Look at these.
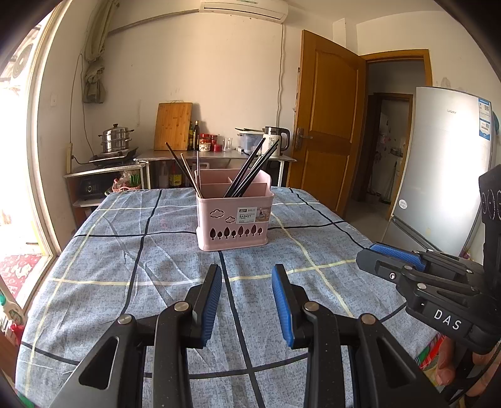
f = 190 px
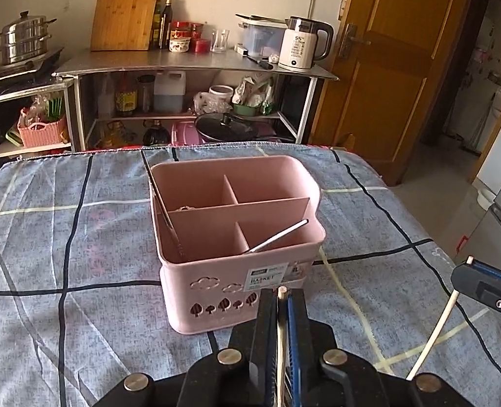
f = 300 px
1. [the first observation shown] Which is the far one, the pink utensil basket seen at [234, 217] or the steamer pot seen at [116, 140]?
the steamer pot
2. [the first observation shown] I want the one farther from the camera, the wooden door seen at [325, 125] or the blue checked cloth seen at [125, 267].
the wooden door
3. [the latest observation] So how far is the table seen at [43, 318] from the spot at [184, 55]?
4.1 ft
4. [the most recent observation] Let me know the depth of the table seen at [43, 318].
0.8 ft
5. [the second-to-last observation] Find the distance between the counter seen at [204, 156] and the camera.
4.4 ft
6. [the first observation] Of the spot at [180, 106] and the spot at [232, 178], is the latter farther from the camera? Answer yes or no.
no
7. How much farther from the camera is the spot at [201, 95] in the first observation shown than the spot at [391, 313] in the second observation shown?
3.6 ft
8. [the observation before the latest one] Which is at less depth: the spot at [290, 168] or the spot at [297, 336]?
the spot at [297, 336]
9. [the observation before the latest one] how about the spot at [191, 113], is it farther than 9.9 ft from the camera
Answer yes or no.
no
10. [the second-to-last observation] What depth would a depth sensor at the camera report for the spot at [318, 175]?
5.5 ft
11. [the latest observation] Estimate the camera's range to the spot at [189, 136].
4.6 ft
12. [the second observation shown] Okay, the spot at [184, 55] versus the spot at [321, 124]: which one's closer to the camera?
the spot at [184, 55]
